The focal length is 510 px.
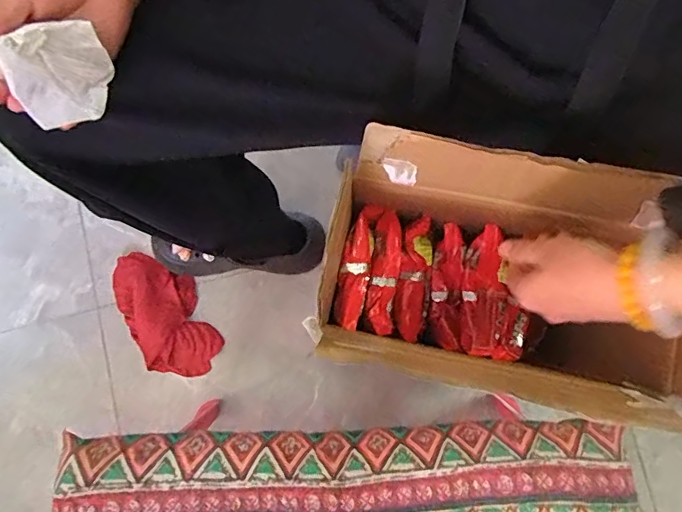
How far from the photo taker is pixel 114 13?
1.225 feet

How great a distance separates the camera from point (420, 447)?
392 millimetres

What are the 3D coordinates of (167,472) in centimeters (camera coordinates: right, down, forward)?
(-13.0, 16.2, 37.9)

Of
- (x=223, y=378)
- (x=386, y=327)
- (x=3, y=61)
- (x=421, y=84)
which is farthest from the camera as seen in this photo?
(x=223, y=378)

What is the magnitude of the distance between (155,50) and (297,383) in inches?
23.01

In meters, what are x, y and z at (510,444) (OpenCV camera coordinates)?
(0.130, 0.144, 0.387)

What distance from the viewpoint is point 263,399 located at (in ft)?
2.749

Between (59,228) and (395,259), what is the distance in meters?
0.630

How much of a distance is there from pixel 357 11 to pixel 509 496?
0.408m

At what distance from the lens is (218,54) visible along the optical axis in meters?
0.435

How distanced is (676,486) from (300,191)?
0.738 m

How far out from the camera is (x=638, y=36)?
0.362m

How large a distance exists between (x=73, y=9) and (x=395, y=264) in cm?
37.5

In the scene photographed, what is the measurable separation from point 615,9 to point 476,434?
0.325m

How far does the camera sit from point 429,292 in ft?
1.878

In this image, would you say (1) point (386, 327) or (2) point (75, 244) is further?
(2) point (75, 244)

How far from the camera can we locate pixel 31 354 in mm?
859

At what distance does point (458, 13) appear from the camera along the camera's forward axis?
39.0 cm

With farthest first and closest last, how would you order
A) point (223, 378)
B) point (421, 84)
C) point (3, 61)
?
1. point (223, 378)
2. point (421, 84)
3. point (3, 61)

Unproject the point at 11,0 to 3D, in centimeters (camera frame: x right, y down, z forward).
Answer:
(-21.8, -16.9, 33.6)

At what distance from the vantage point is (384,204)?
0.558 m

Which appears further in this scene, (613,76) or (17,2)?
(613,76)

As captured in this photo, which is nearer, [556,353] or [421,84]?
[421,84]
